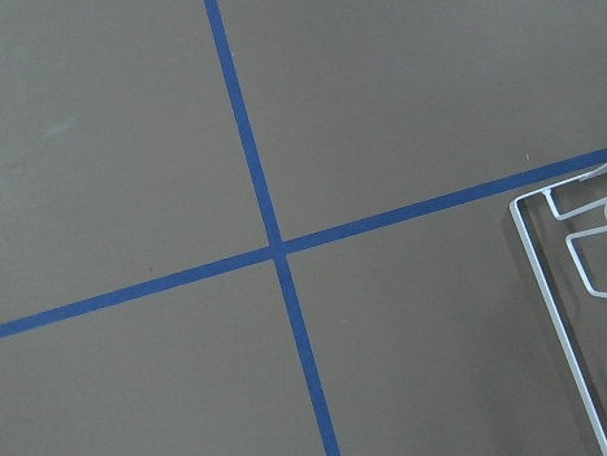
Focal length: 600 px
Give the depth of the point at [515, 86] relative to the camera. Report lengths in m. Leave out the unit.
0.456

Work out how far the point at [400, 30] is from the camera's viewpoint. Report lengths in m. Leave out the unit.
0.468

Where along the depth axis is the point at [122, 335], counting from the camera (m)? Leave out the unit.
0.457

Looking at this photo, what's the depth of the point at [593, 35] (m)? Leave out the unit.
0.455

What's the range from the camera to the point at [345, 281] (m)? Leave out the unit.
0.448

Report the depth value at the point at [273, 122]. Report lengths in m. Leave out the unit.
0.467

